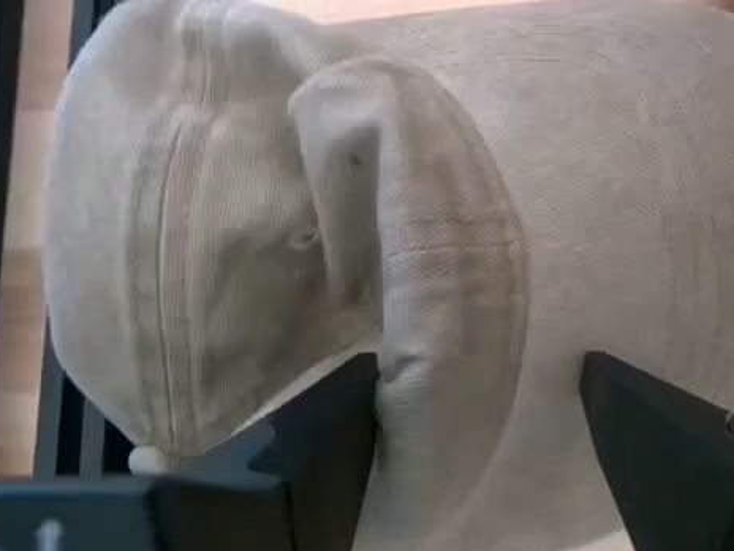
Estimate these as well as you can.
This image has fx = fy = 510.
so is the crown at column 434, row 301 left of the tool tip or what yes
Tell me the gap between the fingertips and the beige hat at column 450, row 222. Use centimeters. 3.5 cm
